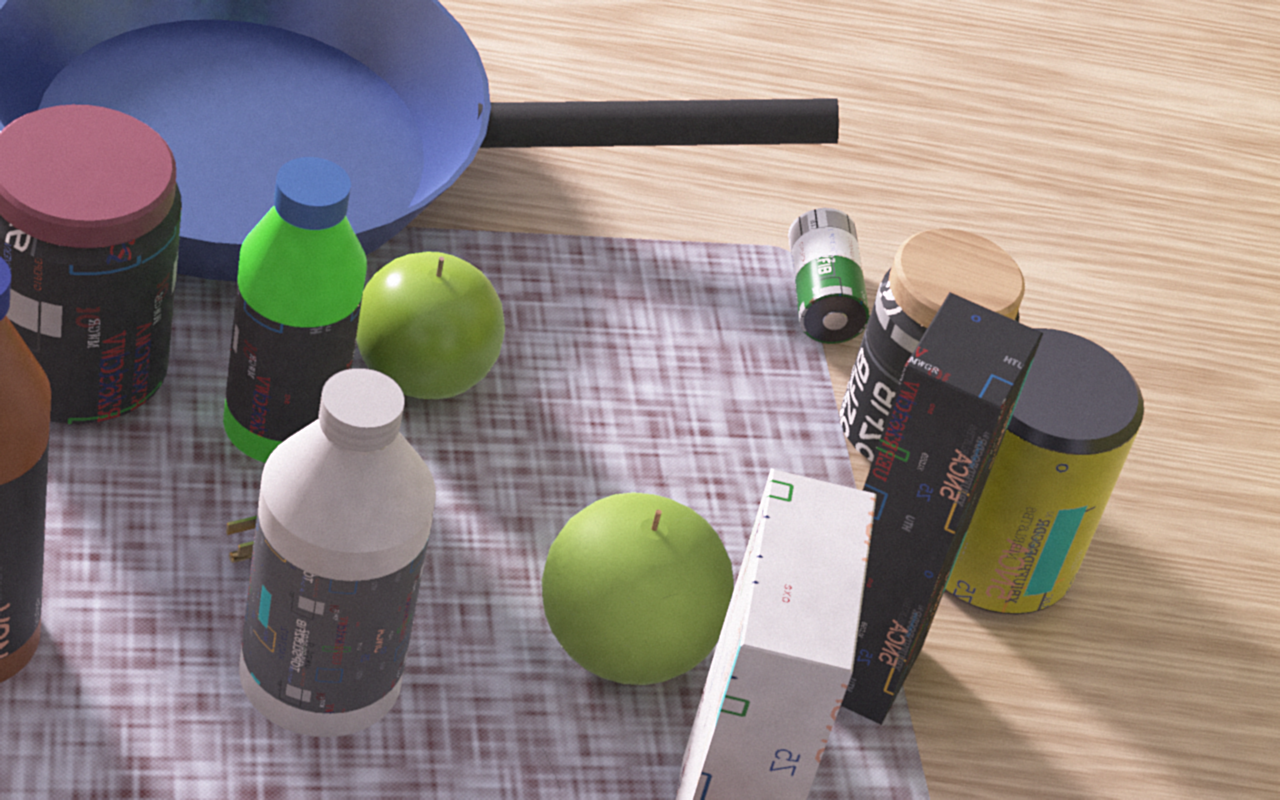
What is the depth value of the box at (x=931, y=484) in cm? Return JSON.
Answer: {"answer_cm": 107.6}
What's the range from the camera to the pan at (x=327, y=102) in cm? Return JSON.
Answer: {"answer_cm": 138.5}
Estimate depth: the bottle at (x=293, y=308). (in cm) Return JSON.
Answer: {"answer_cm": 114.9}
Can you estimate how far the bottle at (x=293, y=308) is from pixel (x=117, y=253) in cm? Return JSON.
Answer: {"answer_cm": 7.4}
